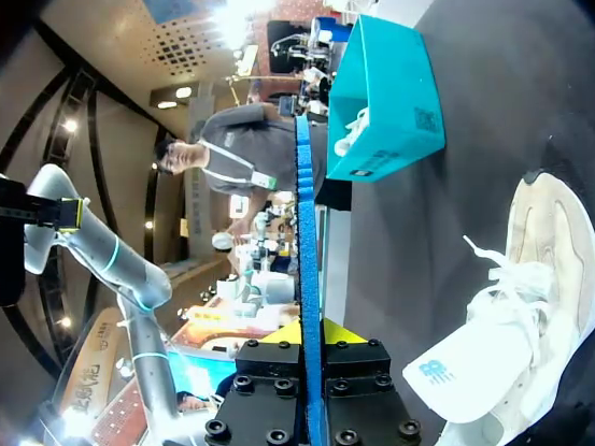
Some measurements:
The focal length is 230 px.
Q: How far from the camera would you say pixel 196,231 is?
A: 690.5 cm, roughly.
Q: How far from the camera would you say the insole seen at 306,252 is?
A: 7.9 cm, roughly.
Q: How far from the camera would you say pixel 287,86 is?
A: 552.4 cm, roughly.
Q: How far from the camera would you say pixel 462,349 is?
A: 9.9 cm, roughly.
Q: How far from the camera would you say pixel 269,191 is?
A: 123.6 cm, roughly.
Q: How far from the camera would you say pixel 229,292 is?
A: 197.8 cm, roughly.
